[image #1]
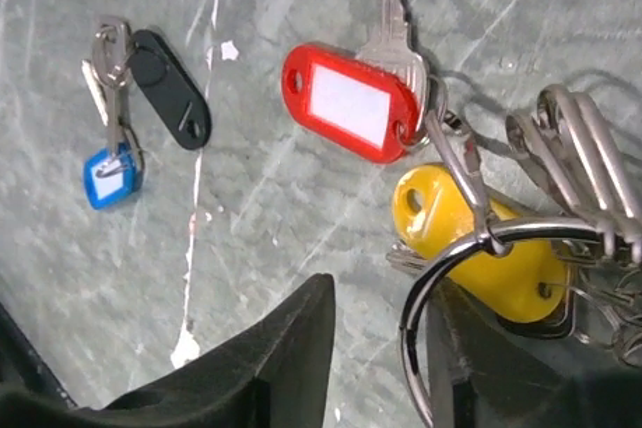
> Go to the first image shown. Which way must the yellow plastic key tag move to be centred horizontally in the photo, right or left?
Left.
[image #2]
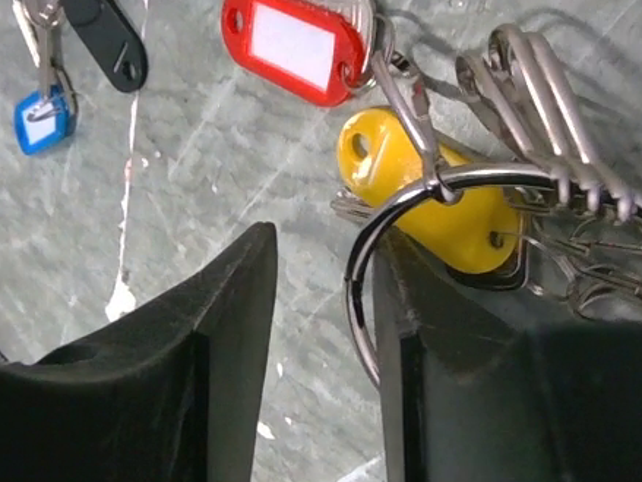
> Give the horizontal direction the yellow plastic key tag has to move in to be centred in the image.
Left.
